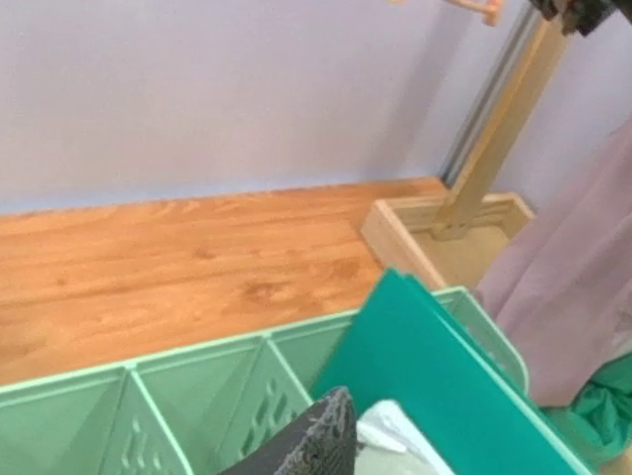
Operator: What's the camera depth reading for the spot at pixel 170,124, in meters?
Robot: 0.958
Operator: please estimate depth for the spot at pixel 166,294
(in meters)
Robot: 0.906
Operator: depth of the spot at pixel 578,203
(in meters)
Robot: 0.879
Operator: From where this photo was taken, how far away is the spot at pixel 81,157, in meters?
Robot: 0.933
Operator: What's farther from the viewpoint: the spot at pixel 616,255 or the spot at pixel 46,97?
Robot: spot at pixel 46,97
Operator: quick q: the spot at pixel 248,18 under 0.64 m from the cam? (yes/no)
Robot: No
